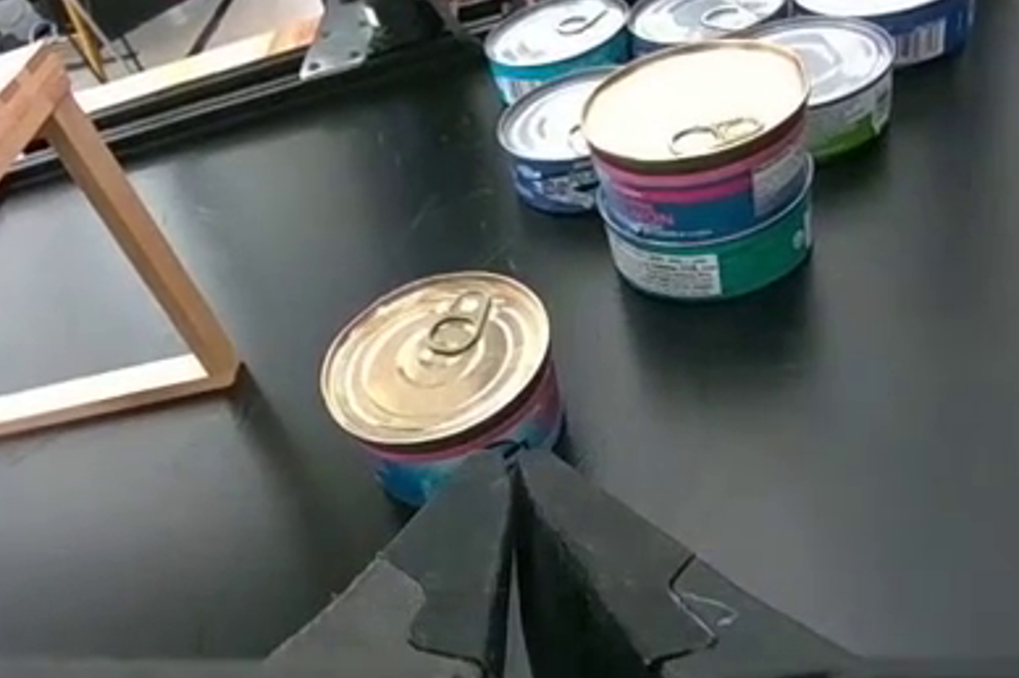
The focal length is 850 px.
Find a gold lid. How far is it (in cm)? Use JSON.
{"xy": [434, 358], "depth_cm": 30.9}
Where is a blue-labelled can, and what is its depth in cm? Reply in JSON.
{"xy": [563, 38], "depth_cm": 49.3}
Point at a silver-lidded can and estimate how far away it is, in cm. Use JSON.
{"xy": [720, 1], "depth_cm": 46.7}
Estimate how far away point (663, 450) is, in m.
0.301
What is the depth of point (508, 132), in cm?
43.1
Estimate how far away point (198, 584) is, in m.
0.323
